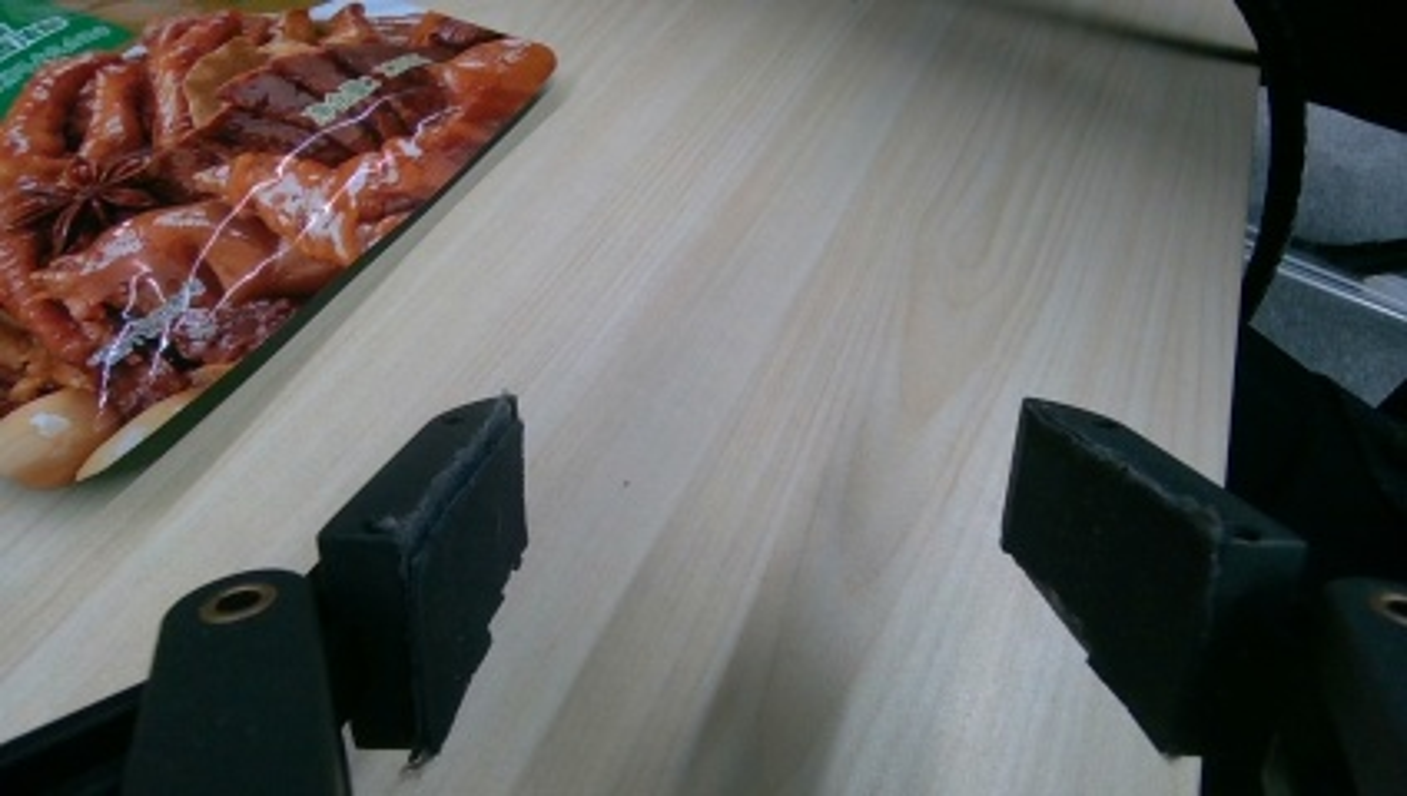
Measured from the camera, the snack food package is 16.2 centimetres away.
